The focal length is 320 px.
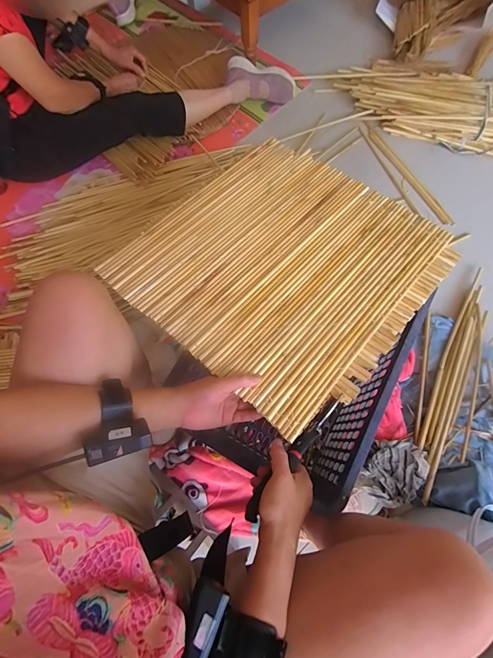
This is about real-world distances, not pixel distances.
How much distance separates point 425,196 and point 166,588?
3.793 feet

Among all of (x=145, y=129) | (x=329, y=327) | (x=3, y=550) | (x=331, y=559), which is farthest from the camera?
(x=145, y=129)

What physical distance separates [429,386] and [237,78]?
3.690 ft

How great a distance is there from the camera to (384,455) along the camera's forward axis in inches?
27.57

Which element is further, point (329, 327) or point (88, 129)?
point (88, 129)

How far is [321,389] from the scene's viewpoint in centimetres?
45.9

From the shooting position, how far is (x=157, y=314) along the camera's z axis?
515 mm

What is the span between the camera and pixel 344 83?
44.42 inches

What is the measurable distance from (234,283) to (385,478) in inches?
20.58

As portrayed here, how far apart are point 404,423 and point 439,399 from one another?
10.4cm

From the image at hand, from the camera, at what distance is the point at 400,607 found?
0.952 feet

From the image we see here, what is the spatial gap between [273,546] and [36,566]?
0.723ft

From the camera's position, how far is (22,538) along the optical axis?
25.1 centimetres

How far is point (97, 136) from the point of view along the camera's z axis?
976 mm

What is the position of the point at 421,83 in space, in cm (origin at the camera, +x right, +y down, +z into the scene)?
(58.8, -82.2, 108.0)

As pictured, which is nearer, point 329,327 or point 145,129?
point 329,327

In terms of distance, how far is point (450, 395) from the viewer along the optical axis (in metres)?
0.774

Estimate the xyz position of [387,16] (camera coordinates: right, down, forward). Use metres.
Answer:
(0.537, -1.191, 1.227)

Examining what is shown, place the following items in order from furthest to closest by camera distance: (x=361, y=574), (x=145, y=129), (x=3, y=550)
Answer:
(x=145, y=129) > (x=361, y=574) > (x=3, y=550)

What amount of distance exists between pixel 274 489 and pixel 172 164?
1031mm

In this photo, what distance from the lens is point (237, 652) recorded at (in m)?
0.298

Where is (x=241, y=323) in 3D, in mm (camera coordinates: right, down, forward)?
(-9, -9, 510)

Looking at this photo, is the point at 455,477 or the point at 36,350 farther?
the point at 455,477
